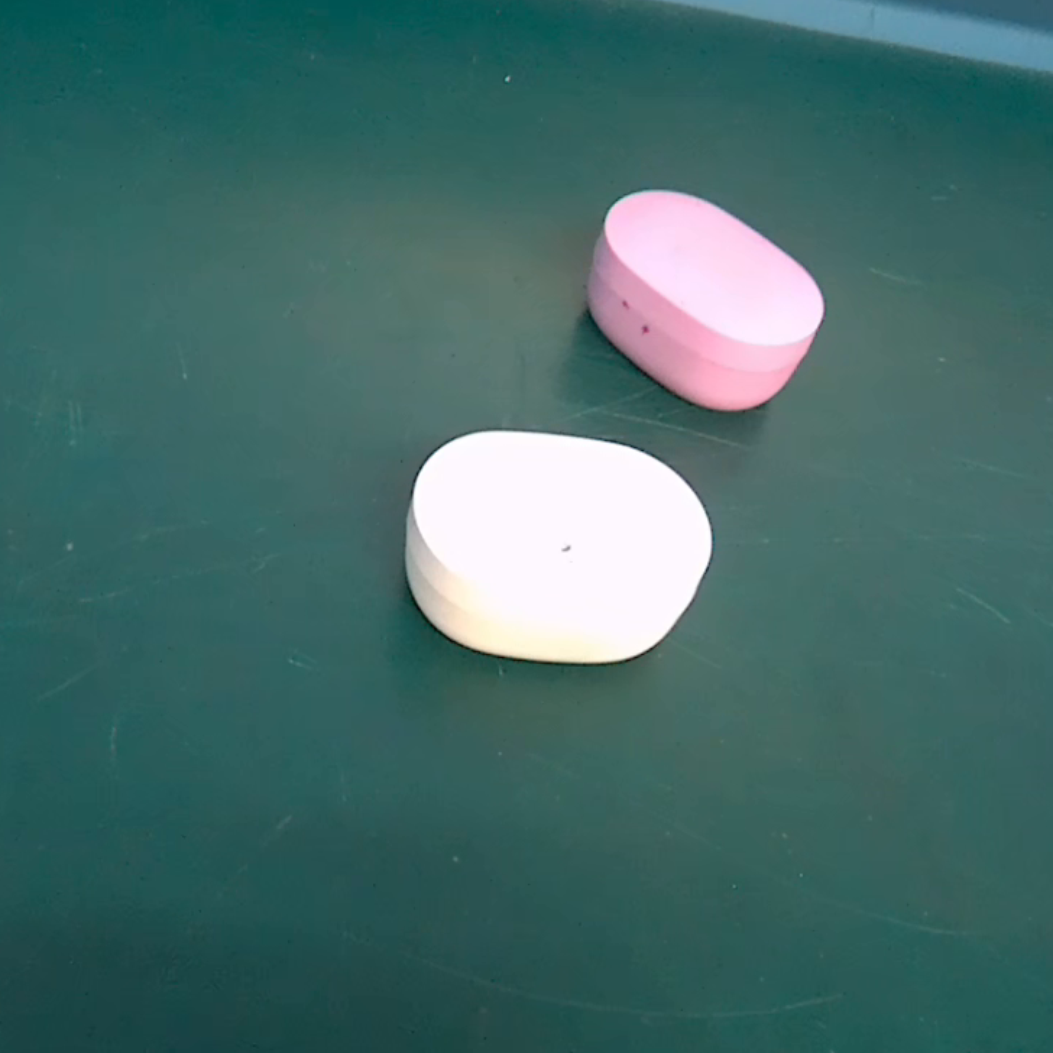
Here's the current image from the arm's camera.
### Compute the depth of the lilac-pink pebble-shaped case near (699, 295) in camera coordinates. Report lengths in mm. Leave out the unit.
233

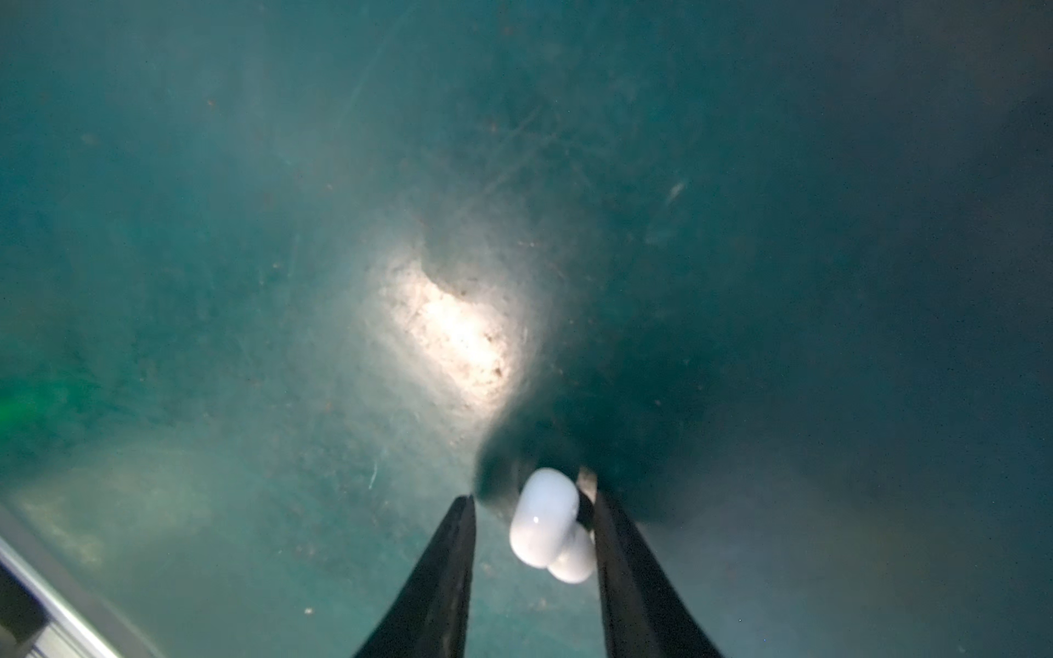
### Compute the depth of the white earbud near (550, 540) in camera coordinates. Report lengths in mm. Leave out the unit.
85

